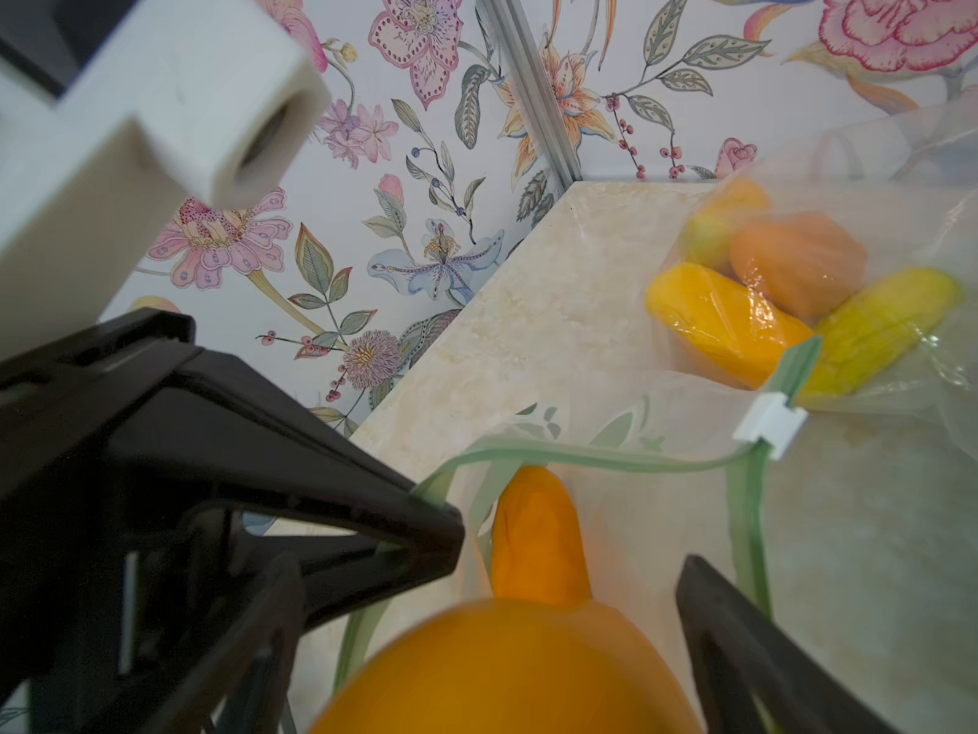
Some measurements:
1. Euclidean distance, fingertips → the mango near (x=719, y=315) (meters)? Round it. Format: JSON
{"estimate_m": 0.23}
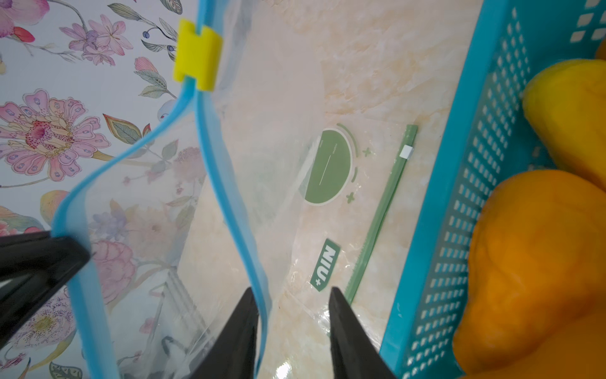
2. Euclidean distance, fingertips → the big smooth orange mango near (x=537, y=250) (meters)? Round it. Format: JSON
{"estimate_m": 0.15}
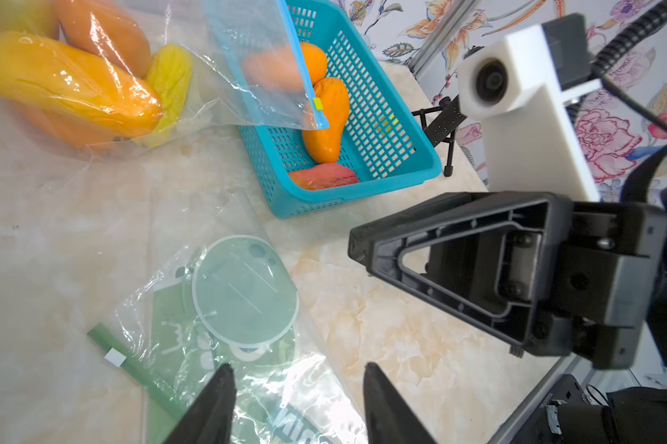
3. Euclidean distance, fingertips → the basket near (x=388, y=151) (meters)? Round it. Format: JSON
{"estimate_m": 0.40}
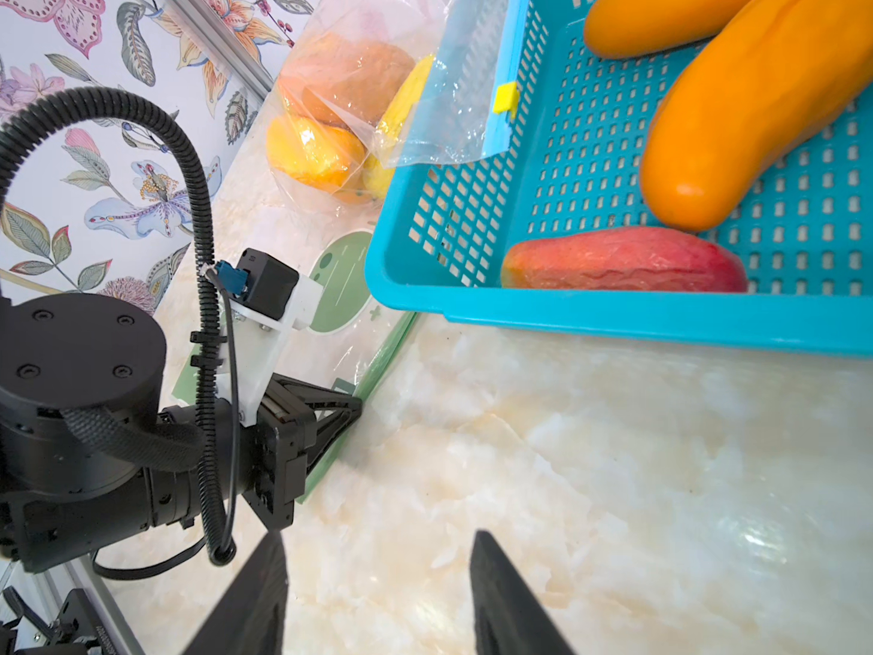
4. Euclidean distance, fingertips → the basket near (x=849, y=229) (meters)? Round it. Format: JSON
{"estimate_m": 0.28}
